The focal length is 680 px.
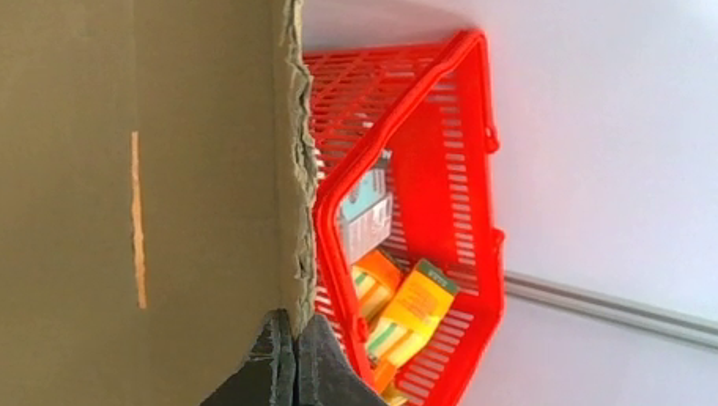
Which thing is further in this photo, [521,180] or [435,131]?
[521,180]

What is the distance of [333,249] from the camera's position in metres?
0.57

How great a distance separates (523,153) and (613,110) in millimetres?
130

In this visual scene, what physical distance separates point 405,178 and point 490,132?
137 millimetres

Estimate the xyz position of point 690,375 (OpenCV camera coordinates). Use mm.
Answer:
(425, 224, 899)

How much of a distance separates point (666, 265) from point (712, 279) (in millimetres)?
52

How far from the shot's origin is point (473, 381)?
972 millimetres

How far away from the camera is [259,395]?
94mm

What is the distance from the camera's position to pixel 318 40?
0.84 metres

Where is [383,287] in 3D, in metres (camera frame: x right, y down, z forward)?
(0.029, 0.110, 0.886)

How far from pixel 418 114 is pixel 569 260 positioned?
0.32 meters

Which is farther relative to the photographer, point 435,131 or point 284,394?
point 435,131

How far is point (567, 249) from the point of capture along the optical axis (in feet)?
3.08

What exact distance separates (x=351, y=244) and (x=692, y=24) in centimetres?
43.2

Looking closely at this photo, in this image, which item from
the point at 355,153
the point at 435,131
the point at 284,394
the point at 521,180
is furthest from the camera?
the point at 521,180

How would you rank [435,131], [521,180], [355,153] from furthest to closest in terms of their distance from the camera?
[521,180], [435,131], [355,153]

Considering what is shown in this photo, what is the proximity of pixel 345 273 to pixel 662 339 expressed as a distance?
1.832ft

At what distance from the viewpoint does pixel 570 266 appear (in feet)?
3.16

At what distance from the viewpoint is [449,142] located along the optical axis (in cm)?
82.1

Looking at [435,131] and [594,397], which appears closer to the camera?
[435,131]

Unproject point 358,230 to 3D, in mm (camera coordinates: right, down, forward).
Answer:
(-3, 35, 854)

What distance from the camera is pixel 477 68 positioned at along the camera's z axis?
29.11 inches

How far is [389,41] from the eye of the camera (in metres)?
0.79
